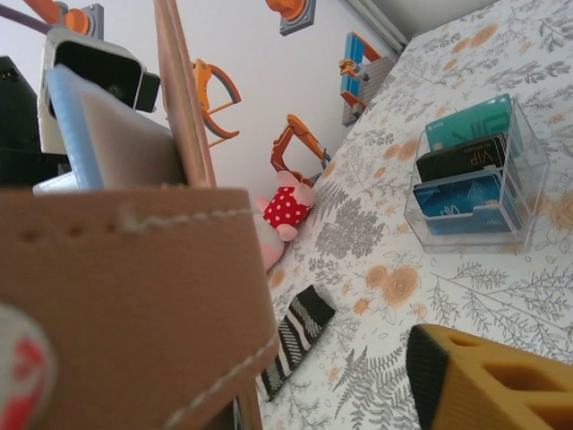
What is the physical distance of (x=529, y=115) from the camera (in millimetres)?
362

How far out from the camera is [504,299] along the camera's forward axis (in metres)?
0.280

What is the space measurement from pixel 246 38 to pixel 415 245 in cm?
55.5

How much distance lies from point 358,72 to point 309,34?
0.140m

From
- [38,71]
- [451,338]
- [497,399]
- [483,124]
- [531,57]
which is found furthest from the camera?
[38,71]

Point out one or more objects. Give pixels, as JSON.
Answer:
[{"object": "clear stand", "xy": [474, 175]}]

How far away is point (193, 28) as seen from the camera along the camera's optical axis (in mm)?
679

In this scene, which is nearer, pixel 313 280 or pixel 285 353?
pixel 285 353

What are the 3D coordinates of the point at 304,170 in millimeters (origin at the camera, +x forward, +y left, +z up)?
(805, -40, 99)

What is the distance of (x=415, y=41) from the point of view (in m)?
0.705

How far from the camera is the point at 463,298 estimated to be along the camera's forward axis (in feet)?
1.017

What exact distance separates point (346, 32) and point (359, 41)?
0.036 meters

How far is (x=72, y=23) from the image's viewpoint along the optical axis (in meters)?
0.617

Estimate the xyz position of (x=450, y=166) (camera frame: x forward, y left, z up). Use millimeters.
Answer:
(337, -157, 46)

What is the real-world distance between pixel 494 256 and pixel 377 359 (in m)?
0.148

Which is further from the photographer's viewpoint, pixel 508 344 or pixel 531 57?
pixel 531 57

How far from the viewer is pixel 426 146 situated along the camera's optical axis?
0.466m

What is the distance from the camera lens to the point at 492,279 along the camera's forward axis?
0.976ft
